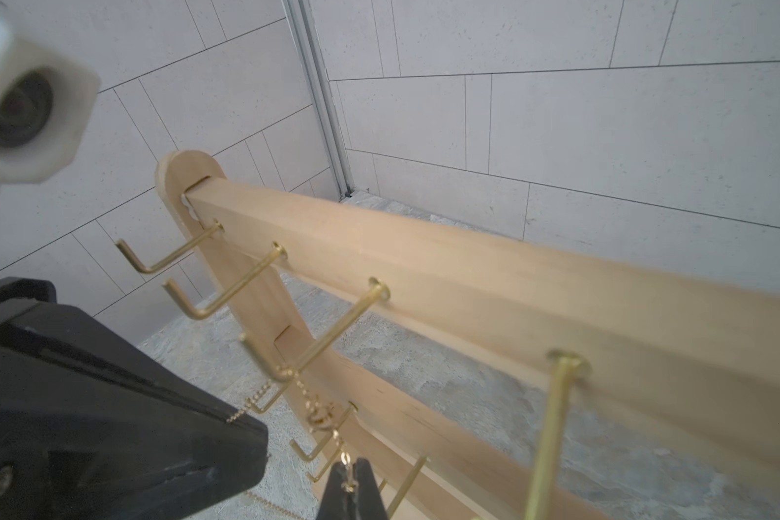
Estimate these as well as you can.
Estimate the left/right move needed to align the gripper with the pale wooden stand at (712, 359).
Close to 4.4cm to the right.

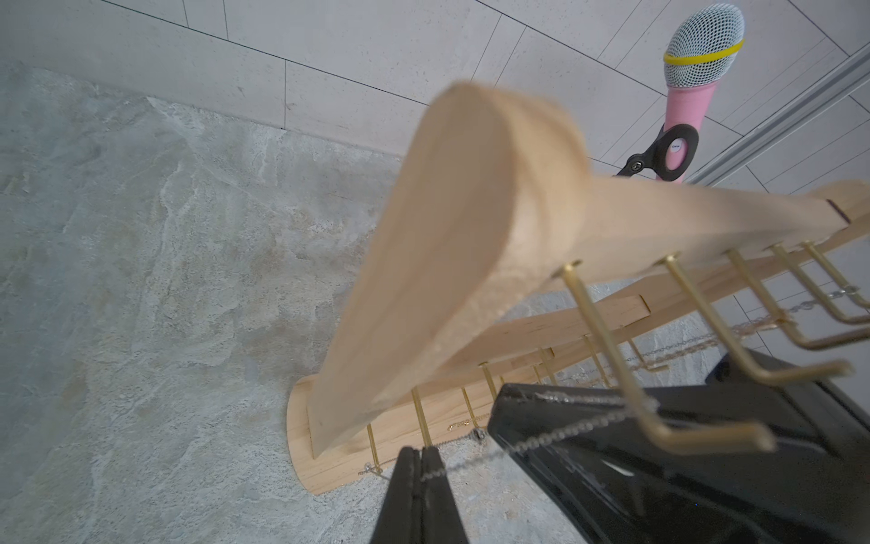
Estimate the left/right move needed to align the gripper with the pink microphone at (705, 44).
Close to 22.6cm to the right.

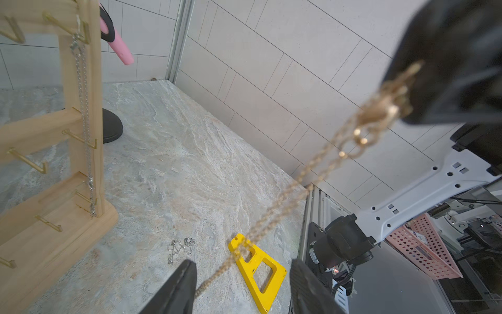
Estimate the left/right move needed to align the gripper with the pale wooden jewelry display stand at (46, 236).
Close to 25.9cm to the left.

